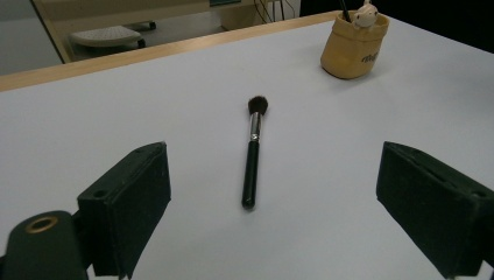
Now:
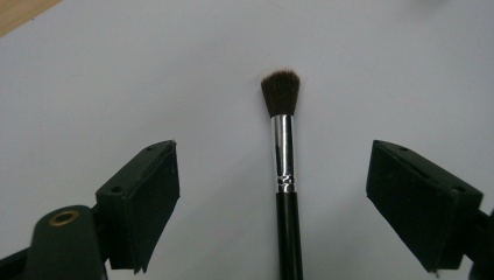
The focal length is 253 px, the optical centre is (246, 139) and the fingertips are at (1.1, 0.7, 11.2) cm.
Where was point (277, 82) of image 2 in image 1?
[257, 99]
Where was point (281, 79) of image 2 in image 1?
[259, 99]
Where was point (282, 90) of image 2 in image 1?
[259, 102]
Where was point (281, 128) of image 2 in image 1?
[254, 117]
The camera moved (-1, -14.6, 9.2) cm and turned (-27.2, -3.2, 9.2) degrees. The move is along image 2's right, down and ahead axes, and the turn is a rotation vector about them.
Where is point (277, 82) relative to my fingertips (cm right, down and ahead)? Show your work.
In image 1: (257, 99)
Lens distortion: small
With the camera's turn undone = (257, 99) rotated by (27.2, 3.2, -9.2) degrees = (256, -49)
Parallax in y = -49 - 82 = -131 px
Pixels from centre = -49 - 139 = -188 px
Depth = (focal length · move down - pixels from centre · move ahead) / parallax = (253 · (-14.6) - (-188) · 9.2) / (-131) = (-3693.8 - (-1729.6)) / (-131) = -1964.2 / (-131) = 15.0 cm
Right of the camera = (x - centre x) · depth / focal length = (277 - 246) · 15.0 / 253 = 1.8 cm
Down from the camera = (y - centre y) · depth / focal length = (82 - 139) · 15.0 / 253 = -3.4 cm
From the fingertips = (right, down, depth) - fingertips = (1.8, -3.4, 15.0) - (1.1, 0.7, 11.2) = (0.7, -4.1, 3.8) cm
If I closed now, would that point be between the fingertips? no
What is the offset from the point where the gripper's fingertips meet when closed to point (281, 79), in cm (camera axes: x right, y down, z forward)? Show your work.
In image 1: (259, 99)
Lens distortion: small
With the camera's turn undone = (259, 99) rotated by (27.2, 3.2, -9.2) degrees = (259, -49)
Parallax in y = -49 - 79 = -128 px
Pixels from centre = -49 - 139 = -188 px
Depth = (focal length · move down - pixels from centre · move ahead) / parallax = (253 · (-14.6) - (-188) · 9.2) / (-128) = (-3693.8 - (-1729.6)) / (-128) = -1964.2 / (-128) = 15.3 cm
Right of the camera = (x - centre x) · depth / focal length = (281 - 246) · 15.3 / 253 = 2.1 cm
Down from the camera = (y - centre y) · depth / focal length = (79 - 139) · 15.3 / 253 = -3.6 cm
From the fingertips = (right, down, depth) - fingertips = (2.1, -3.6, 15.3) - (1.1, 0.7, 11.2) = (1.0, -4.3, 4.1) cm
If I closed now, would that point be between the fingertips? no
